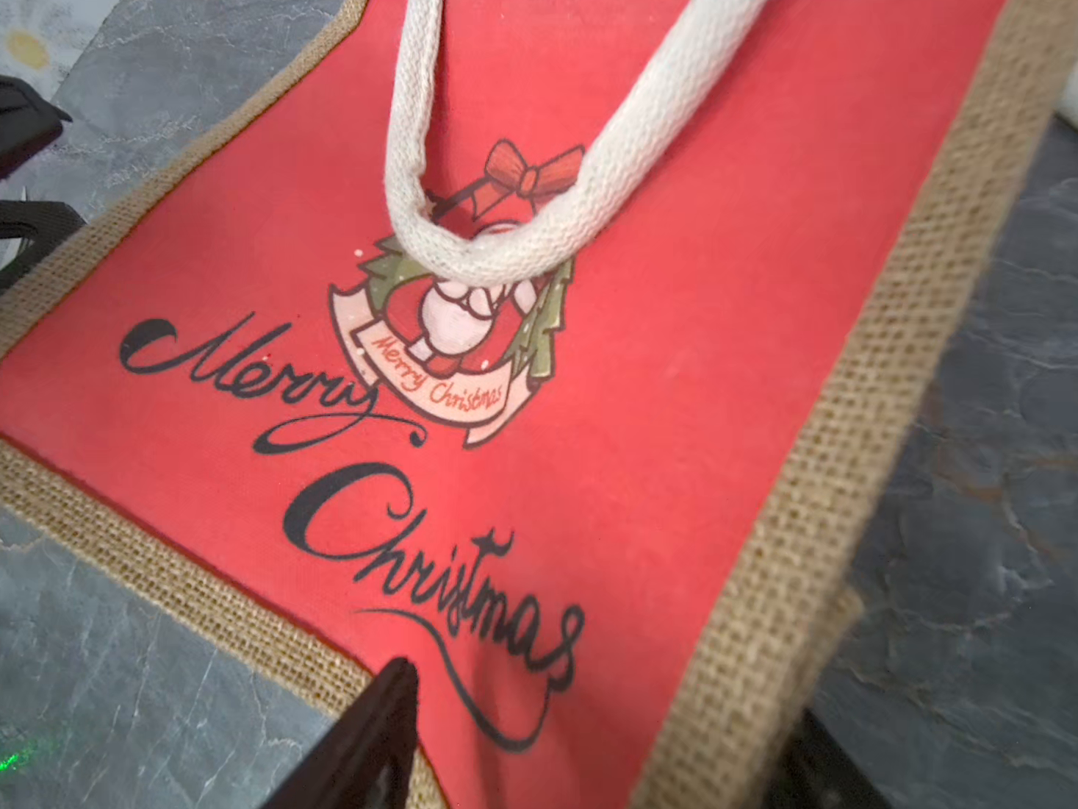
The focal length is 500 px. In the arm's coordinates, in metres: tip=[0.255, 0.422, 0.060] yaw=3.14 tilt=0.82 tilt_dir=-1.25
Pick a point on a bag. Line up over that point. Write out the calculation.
Bag: at (372, 460)
Where the gripper would land: (582, 681)
Gap right in the image ~ -0.064 m
Gap up in the image ~ 0.048 m
Image right, in the arm's axes = (cos(yaw), sin(yaw)) = (cos(3.14), sin(3.14)) = (-1.000, 0.002)
Image up, in the arm's axes = (-sin(yaw), cos(yaw)) = (-0.002, -1.000)
Move = gap right * image right + gap up * image up = -0.064 * (-1.000, 0.002) + 0.048 * (-0.002, -1.000) = (0.064, -0.048) m
New position = tip + move = (0.255, 0.422) + (0.064, -0.048) = (0.319, 0.374) m
Distance to move = sqrt(0.064**2 + (-0.048)**2) = 0.080 m
Lined up before the move (within 0.02 m)? 0.080 >= 0.02, so no
